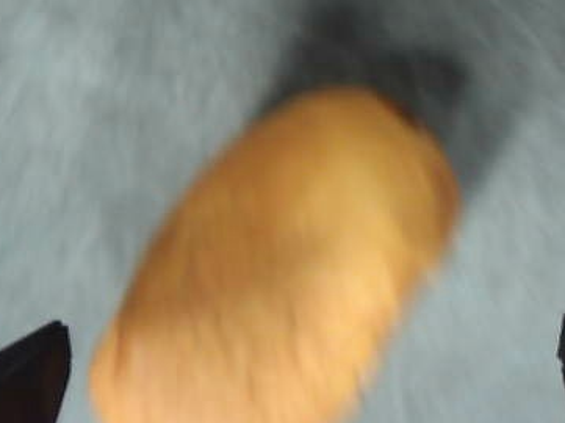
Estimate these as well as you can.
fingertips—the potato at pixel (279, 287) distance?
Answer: 1.2 centimetres
